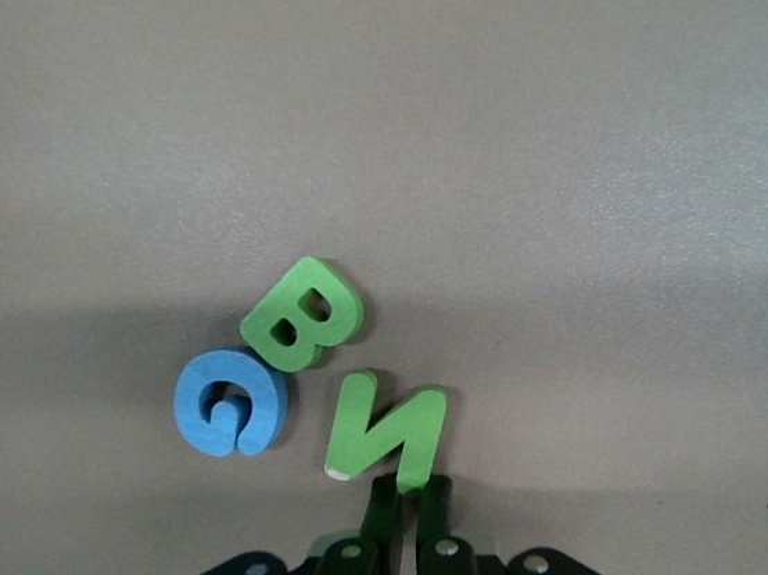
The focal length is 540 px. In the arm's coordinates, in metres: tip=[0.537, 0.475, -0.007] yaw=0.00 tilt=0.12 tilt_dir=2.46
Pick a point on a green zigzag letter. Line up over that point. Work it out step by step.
Green zigzag letter: pixel (413, 426)
Where the gripper would land: (411, 506)
Gap right in the image ≈ 0.003 m
Gap up in the image ≈ 0.028 m
Image right, in the arm's axes = (cos(yaw), sin(yaw)) = (cos(0.00), sin(0.00)) = (1.000, 0.000)
Image up, in the arm's axes = (-sin(yaw), cos(yaw)) = (0.000, 1.000)
Move = gap right × image right + gap up × image up = 0.003 × (1.000, 0.000) + 0.028 × (0.000, 1.000) = (0.003, 0.028) m
Target = tip + move = (0.537, 0.475) + (0.003, 0.028) = (0.540, 0.503) m
Distance to move = √(0.003² + 0.028²) = 0.028 m
Lined up before the move (within 0.02 m)? 0.028 ≥ 0.02, so no
